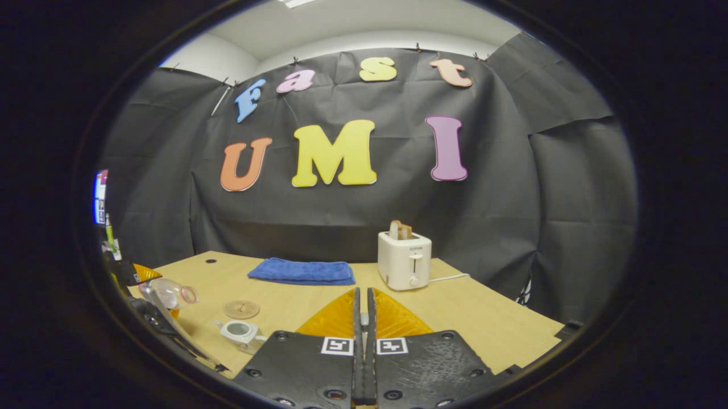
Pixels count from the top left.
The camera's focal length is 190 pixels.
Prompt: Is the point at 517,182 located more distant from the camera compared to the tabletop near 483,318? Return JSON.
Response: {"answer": true}

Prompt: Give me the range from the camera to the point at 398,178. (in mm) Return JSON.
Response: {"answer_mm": 673}

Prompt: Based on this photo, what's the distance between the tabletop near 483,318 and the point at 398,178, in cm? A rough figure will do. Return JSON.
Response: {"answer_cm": 59}

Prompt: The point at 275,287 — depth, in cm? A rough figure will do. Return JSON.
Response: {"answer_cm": 51}

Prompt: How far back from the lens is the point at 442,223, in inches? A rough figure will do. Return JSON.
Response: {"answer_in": 27}

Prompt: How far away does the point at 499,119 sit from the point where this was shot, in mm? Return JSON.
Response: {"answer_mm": 523}

